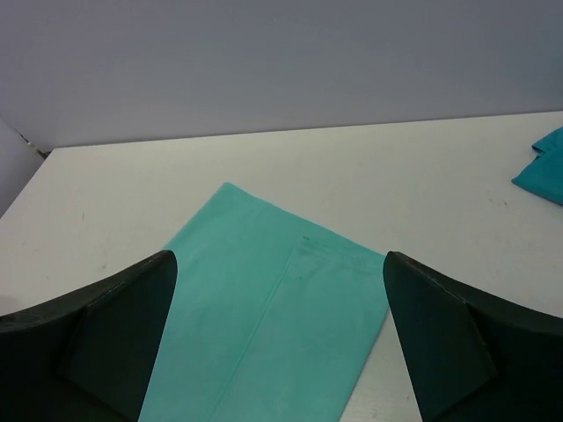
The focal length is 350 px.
### If I'm looking through this camera, how far away is point (161, 215)? Answer in centimeters.
55.2 cm

### How far is point (451, 370) from where the picture was taken? Answer in centimeters.
8.9 cm

### Camera-to-point (477, 373) range? Answer in centimeters.
7.8 cm

### So how far away from us is point (177, 31) in this picture? Answer in centimeters.
50.9 cm

### Who's farther from the camera here, point (314, 392) or point (114, 370)?
point (314, 392)

